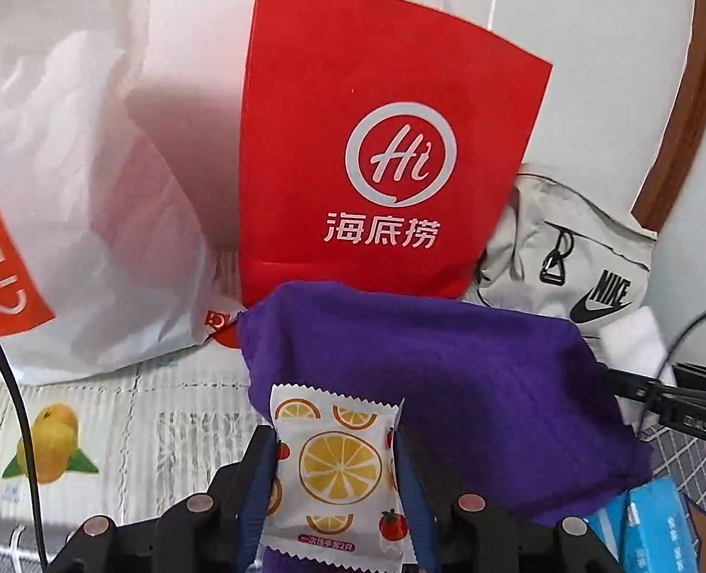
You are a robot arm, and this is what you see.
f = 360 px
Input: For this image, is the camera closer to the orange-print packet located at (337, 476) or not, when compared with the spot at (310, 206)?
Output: Yes.
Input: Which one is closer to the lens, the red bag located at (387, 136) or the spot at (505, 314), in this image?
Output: The red bag located at (387, 136).
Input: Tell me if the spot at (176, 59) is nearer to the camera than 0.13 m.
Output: No.
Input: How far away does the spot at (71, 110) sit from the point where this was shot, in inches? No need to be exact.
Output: Approx. 4 in.
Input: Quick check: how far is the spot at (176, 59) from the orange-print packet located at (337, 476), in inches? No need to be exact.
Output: Approx. 14 in.
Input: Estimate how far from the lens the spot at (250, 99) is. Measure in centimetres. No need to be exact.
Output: Approx. 20 cm.
